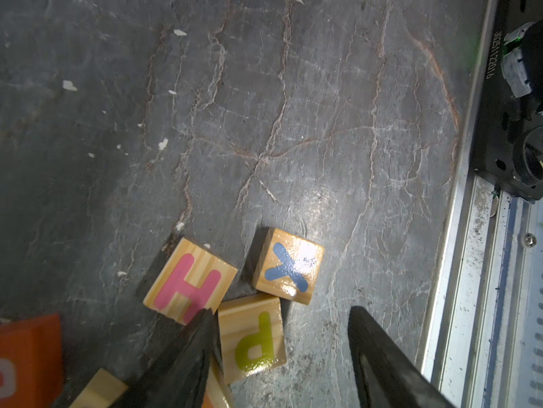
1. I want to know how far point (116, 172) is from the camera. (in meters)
0.113
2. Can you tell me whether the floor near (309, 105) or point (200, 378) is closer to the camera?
point (200, 378)
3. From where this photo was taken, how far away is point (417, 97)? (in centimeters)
16.2
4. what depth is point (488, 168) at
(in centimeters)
16.2
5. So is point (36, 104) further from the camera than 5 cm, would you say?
yes
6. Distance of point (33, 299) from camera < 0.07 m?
no
